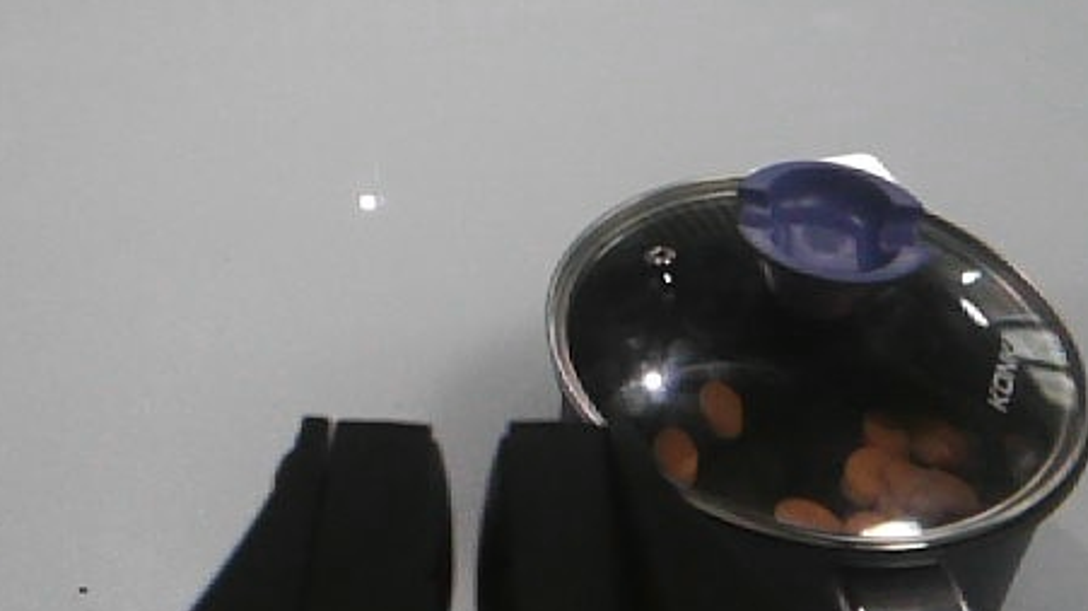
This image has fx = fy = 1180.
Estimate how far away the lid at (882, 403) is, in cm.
38.6
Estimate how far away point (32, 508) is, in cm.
45.0
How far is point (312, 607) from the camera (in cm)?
8.6
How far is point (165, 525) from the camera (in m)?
0.443
